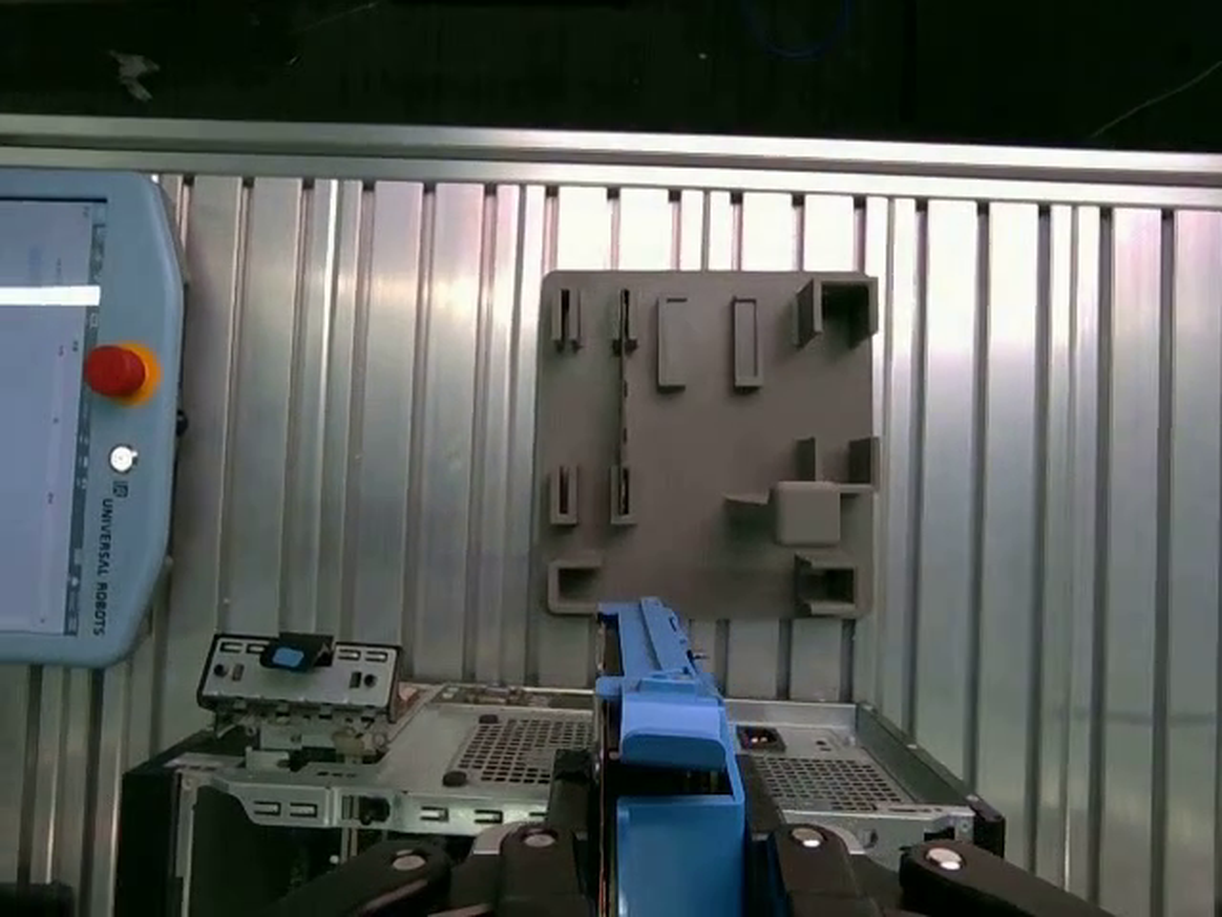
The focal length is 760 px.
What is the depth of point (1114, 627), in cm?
47.5
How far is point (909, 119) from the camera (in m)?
1.280
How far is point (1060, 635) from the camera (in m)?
0.475
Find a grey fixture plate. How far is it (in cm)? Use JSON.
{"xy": [707, 438], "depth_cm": 46.9}
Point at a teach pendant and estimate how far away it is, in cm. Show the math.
Pixel: (58, 402)
Opposite edges: (92, 170), (92, 667)
Span in pixels = 667 − 170 = 497 px
Actual span ≈ 29.5 cm
Distance = focal length × actual span ÷ span in pixels = 760 × 29.5 ÷ 497 = 45.1 cm
